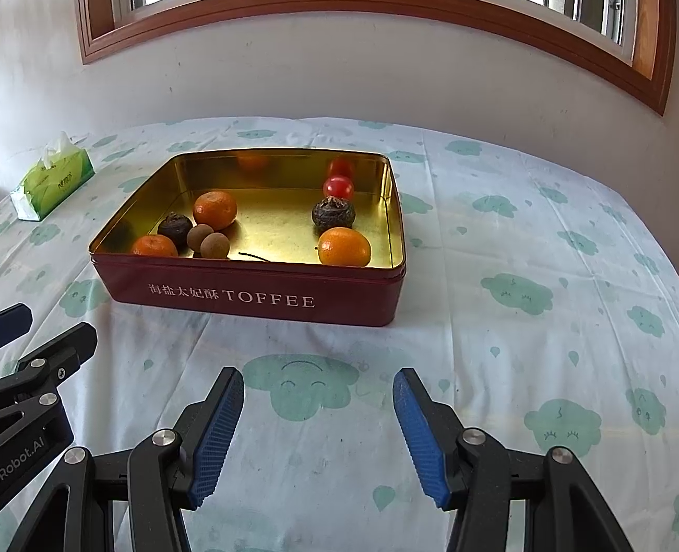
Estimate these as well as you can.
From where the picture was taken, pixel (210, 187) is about 341 millimetres away.
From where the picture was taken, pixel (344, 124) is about 511 millimetres away.
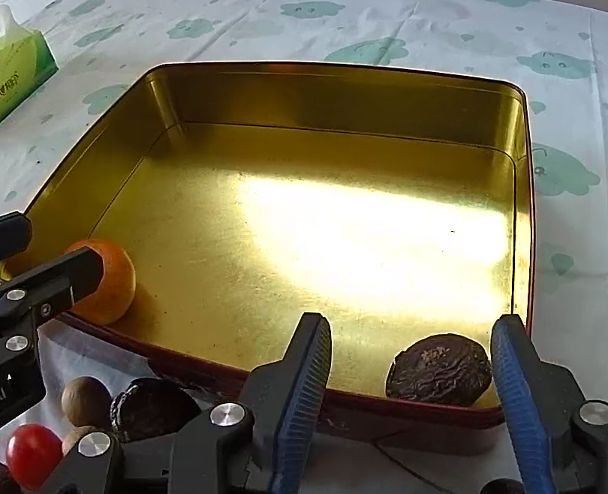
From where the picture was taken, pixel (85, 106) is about 369 millimetres away.
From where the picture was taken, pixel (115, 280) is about 206 millimetres away.
